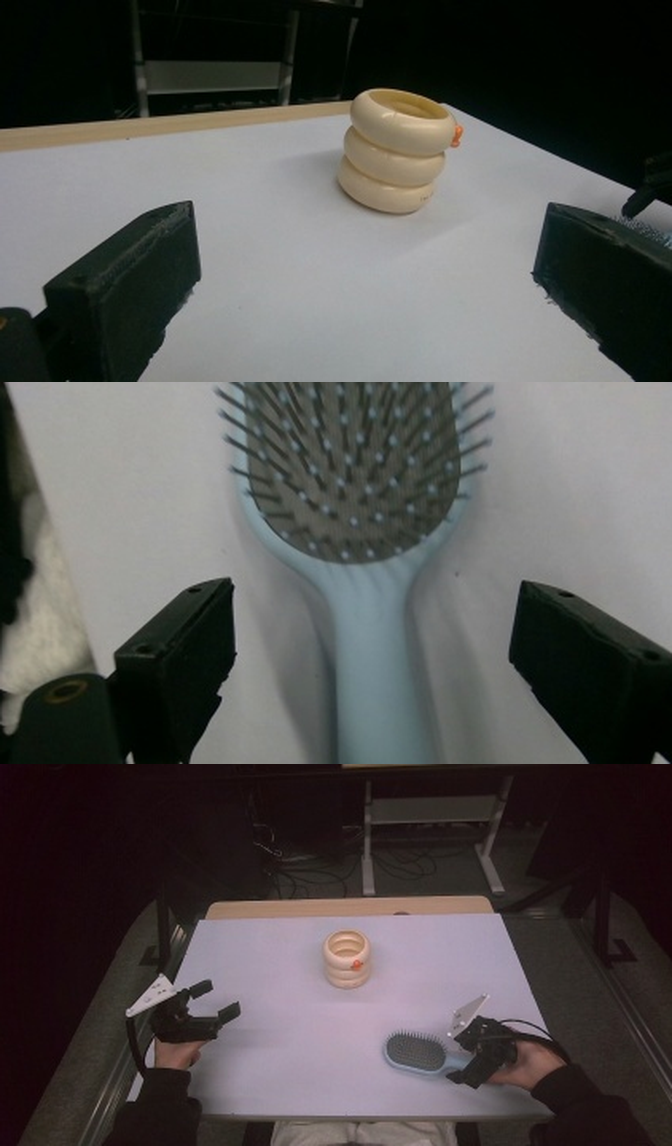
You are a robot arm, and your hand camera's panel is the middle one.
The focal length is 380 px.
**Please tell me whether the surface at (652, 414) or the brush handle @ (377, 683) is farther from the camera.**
the surface at (652, 414)

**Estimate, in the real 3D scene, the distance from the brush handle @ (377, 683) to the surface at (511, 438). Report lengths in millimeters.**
96 millimeters

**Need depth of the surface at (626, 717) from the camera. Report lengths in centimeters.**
6.2 centimeters

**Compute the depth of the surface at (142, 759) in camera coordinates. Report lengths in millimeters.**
65 millimeters

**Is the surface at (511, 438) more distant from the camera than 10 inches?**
nope

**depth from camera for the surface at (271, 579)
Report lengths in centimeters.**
12.5 centimeters

